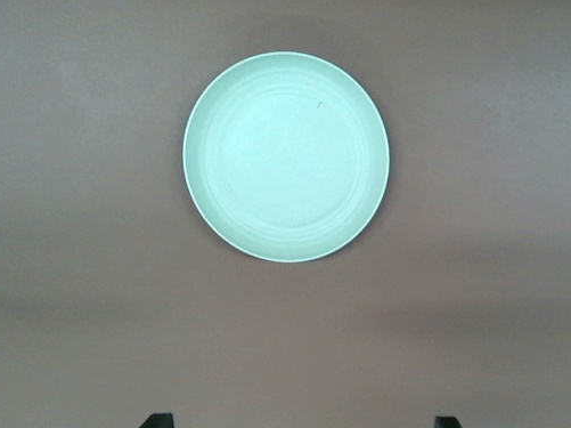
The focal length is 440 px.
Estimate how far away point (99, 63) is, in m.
0.474
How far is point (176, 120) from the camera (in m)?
0.493
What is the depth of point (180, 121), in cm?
49.3
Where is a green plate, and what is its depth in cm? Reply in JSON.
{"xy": [286, 155], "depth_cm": 50.4}
